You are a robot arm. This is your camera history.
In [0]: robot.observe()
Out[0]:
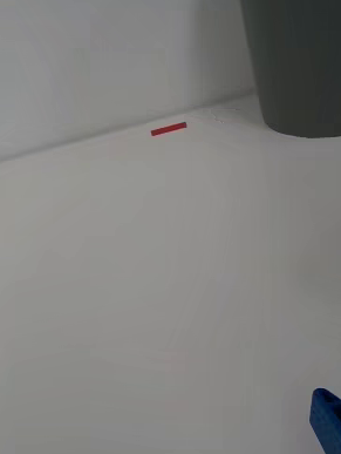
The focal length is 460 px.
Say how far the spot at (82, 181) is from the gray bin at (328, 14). approx. 0.292 metres
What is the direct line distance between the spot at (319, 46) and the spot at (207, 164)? approx. 0.147 metres
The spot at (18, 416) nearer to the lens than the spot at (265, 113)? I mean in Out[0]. yes
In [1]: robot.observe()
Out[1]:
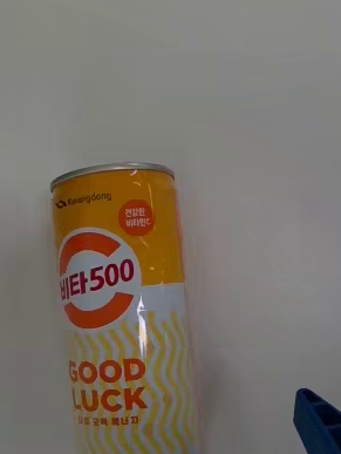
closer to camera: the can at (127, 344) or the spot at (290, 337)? the can at (127, 344)
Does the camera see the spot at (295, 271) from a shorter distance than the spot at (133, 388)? no
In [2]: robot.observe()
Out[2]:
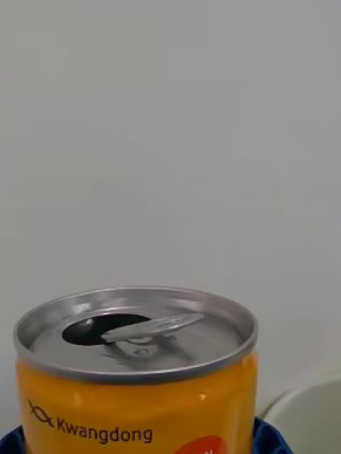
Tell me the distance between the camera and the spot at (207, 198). approx. 0.258 metres
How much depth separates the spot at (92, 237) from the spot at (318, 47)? approx. 0.051 metres
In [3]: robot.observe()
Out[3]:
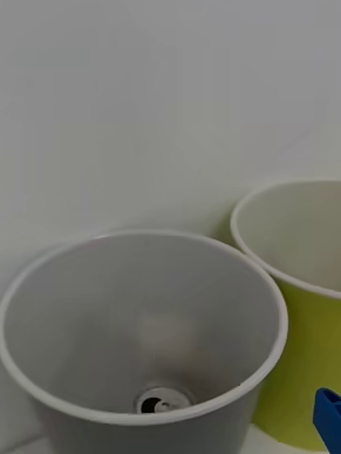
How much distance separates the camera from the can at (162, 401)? approx. 0.486 metres
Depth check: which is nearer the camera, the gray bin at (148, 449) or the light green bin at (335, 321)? the gray bin
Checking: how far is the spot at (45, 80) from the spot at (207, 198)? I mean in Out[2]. approx. 0.105 metres
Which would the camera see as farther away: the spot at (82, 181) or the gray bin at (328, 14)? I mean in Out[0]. the spot at (82, 181)
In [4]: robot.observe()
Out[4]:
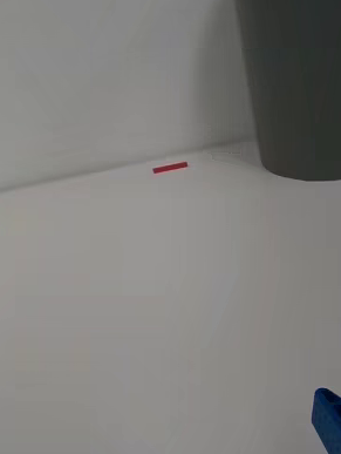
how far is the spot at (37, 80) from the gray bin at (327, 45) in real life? approx. 0.341 metres
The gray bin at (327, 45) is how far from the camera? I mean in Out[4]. approx. 0.432 metres
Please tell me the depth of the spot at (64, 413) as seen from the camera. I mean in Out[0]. approx. 0.267 metres
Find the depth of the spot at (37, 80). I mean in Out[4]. approx. 0.584 metres
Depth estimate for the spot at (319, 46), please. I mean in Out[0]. approx. 0.434 metres
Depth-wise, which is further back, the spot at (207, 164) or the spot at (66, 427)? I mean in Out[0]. the spot at (207, 164)
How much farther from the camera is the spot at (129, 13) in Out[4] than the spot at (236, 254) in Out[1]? 0.353 metres
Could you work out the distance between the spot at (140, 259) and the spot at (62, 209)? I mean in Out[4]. approx. 0.178 metres
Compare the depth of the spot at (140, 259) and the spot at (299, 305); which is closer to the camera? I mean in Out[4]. the spot at (299, 305)
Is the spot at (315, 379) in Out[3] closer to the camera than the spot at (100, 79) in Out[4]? yes
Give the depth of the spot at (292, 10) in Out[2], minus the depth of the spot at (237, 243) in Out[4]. -0.162 metres
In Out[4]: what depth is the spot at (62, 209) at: approx. 0.563 metres
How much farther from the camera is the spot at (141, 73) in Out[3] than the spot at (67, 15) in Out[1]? 0.140 metres
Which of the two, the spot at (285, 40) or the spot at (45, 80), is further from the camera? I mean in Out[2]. the spot at (285, 40)
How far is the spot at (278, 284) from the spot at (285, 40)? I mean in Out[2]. approx. 0.147 metres
